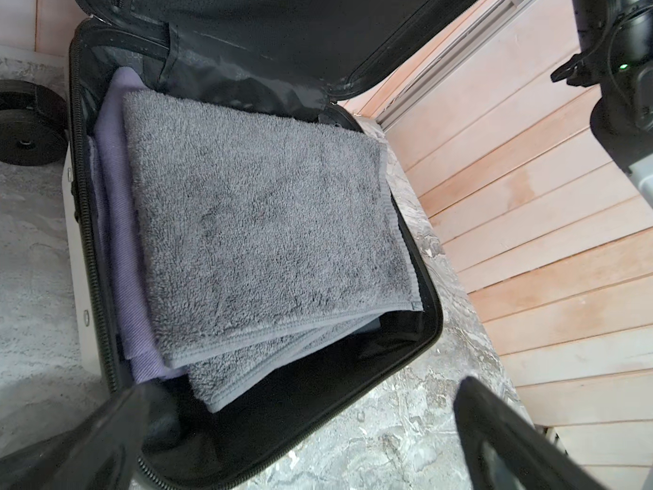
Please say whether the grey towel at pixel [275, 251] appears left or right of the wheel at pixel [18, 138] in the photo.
right

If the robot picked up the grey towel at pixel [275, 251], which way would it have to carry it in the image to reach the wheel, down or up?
up

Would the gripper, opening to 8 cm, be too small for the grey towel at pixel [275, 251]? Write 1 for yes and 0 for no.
1

